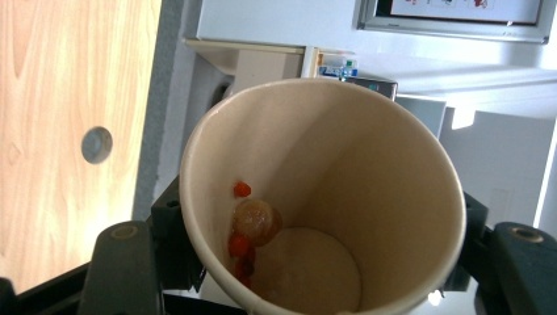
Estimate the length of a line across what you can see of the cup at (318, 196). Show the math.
True span ≈ 6.9 cm
Edges: (180, 196), (463, 196)
Apparent span = 463 - 180 = 283 px
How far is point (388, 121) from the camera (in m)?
0.092
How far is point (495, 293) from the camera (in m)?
0.063
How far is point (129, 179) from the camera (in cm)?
44.0
